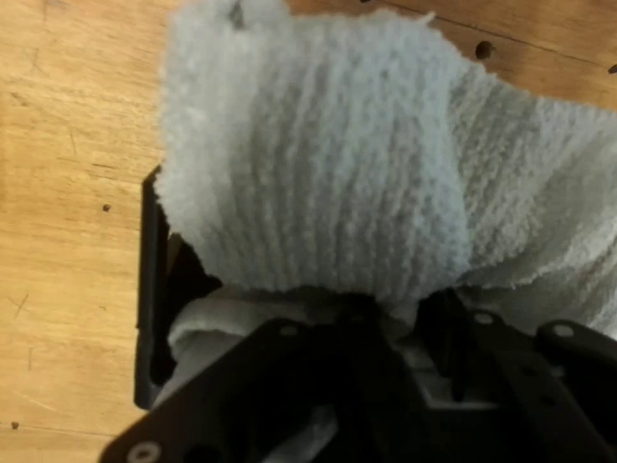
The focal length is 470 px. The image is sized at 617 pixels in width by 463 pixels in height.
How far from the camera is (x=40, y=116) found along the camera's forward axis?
24.6 cm

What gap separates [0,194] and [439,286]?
24.3 cm

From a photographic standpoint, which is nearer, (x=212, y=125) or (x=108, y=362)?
(x=212, y=125)

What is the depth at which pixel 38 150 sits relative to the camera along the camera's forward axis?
25.2 cm

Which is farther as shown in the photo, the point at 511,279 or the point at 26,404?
the point at 26,404

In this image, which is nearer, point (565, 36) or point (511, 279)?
point (511, 279)

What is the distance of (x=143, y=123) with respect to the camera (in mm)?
252

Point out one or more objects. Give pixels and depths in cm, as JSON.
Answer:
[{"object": "towel", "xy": [313, 161], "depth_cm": 11.8}]

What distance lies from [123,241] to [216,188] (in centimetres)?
17.4

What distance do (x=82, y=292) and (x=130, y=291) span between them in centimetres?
2.8

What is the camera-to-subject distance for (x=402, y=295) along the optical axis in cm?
13.3

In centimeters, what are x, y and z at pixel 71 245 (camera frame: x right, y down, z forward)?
(-13.7, 0.8, 27.3)

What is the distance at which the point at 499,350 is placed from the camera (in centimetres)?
10.6

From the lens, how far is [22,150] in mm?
251

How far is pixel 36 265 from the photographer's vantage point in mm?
275

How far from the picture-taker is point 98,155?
256 millimetres

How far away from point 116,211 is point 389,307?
0.190 meters

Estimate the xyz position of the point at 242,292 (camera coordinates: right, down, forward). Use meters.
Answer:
(-0.020, 0.018, 0.141)
